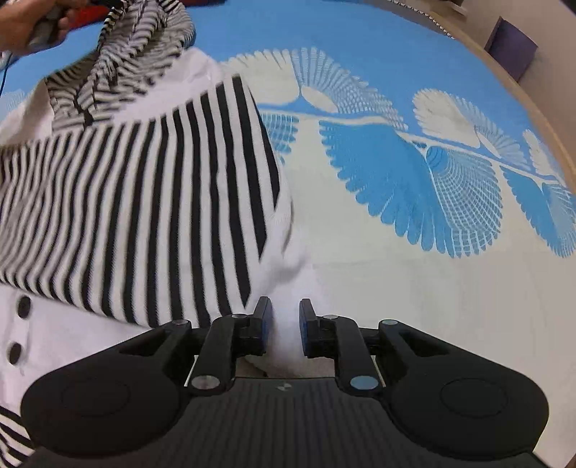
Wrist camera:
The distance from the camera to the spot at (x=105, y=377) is 50 millimetres.
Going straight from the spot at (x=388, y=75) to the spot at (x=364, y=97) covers 110 millimetres.
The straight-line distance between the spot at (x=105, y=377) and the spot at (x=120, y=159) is 203 millimetres.
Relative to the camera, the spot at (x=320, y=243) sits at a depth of 201 millimetres.
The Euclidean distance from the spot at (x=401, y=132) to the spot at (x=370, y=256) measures 175 millimetres.
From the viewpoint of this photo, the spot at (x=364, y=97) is 296 millimetres away.
